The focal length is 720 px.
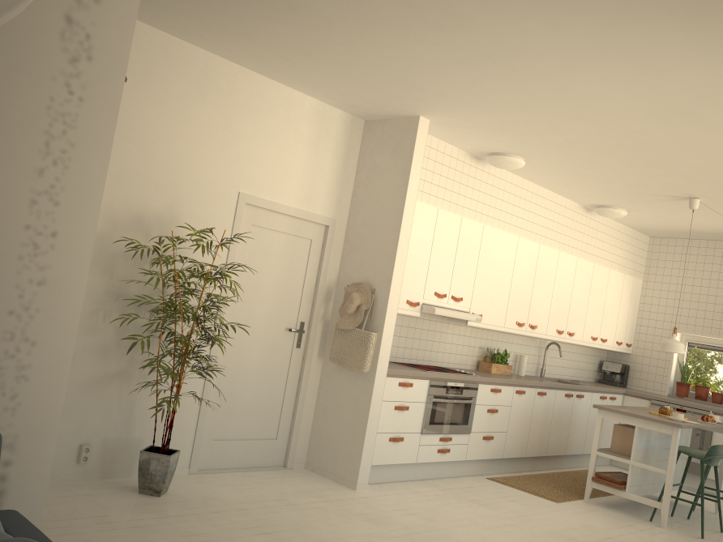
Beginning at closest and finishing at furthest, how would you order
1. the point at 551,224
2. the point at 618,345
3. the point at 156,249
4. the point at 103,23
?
the point at 103,23 → the point at 156,249 → the point at 551,224 → the point at 618,345

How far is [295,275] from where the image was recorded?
5652 mm

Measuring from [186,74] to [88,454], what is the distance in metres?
2.53

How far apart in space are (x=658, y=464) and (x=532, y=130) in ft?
11.0

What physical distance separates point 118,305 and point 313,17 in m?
2.16

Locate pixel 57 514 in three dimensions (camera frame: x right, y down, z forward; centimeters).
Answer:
(-162, 130, 386)

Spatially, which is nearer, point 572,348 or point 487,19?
point 487,19

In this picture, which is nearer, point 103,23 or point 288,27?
point 103,23

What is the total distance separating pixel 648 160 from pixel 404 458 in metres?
3.09

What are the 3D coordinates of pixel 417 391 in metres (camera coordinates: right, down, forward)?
(0.46, 0.99, 5.88)

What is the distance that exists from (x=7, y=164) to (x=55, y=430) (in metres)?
0.96

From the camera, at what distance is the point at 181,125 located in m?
4.83

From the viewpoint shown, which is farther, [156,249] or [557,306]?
[557,306]

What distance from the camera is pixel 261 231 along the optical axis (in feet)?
17.7

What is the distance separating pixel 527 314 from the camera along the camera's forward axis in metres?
7.33

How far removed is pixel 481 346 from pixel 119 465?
12.8 feet

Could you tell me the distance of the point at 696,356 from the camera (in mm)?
8728

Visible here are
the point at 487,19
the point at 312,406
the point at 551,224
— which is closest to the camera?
the point at 487,19

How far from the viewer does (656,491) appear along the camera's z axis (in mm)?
6516

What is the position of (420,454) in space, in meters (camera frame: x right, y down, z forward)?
(0.49, 1.53, 5.97)

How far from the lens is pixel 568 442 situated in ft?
25.3

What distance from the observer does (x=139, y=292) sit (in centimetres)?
472

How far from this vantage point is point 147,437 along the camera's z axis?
4.84m
